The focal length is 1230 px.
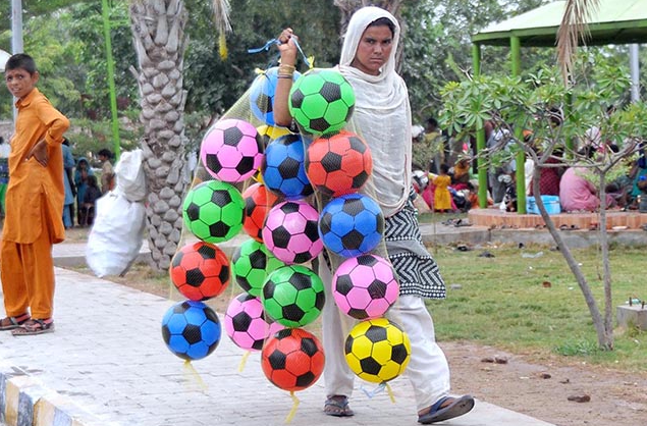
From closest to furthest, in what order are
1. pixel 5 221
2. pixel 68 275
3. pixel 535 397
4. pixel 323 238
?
1. pixel 323 238
2. pixel 535 397
3. pixel 5 221
4. pixel 68 275

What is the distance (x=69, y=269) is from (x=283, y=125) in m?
9.27

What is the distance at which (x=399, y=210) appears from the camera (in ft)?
18.1

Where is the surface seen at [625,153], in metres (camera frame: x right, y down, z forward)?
(1.97, -0.39, 8.04)

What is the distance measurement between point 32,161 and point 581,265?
705 centimetres

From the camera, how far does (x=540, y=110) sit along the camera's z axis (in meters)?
8.03

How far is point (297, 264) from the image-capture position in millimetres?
5265

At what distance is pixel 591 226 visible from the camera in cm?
1545

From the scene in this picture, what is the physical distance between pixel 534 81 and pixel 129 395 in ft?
12.0

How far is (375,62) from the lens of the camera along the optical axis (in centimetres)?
541

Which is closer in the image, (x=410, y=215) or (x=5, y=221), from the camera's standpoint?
(x=410, y=215)

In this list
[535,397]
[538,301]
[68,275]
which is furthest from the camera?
[68,275]

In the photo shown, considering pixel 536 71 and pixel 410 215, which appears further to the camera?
pixel 536 71

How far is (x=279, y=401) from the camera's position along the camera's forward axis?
20.1ft

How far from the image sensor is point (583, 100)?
7768mm

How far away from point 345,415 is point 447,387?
0.58 meters

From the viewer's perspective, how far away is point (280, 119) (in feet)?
17.5

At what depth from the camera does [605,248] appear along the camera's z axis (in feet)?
26.9

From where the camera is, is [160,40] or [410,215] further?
[160,40]

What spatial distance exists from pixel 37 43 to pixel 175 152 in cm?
1753

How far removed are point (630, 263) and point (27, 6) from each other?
14300 mm

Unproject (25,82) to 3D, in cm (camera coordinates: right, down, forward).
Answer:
(-200, -88, 826)

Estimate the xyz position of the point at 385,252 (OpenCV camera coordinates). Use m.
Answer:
(0.27, 0.17, 5.26)
